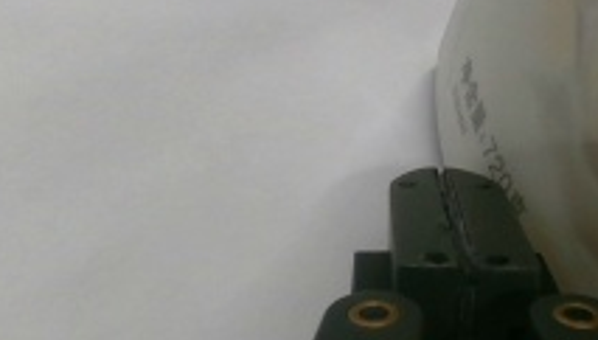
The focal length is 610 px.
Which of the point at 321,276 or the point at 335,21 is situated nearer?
the point at 321,276

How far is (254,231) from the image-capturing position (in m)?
0.112

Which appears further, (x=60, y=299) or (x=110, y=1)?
(x=110, y=1)

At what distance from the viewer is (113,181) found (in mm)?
116

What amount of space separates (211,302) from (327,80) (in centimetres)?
5.2

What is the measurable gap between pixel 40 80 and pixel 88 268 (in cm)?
4.0

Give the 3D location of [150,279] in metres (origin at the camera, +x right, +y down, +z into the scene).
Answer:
(-0.025, 0.019, 0.107)

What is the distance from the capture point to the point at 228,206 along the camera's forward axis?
114 mm

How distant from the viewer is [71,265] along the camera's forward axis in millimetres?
108

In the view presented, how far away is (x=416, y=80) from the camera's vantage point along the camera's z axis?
0.428 ft

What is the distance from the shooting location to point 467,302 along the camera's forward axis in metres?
0.075

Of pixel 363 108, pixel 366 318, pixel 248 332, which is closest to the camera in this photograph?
pixel 366 318

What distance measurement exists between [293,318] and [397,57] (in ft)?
0.202

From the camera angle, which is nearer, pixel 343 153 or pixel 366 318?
pixel 366 318

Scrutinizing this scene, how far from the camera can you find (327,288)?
0.352 feet

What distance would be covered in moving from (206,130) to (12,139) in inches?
1.31

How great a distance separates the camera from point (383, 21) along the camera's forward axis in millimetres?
138

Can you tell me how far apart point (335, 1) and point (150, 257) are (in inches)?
2.73

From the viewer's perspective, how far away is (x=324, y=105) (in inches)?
4.96

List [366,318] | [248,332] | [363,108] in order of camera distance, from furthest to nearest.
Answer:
[363,108], [248,332], [366,318]

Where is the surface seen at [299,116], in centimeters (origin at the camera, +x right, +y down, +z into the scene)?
(0.1, -1.0, 12.4)

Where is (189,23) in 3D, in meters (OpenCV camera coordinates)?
(-0.022, -0.030, 0.134)
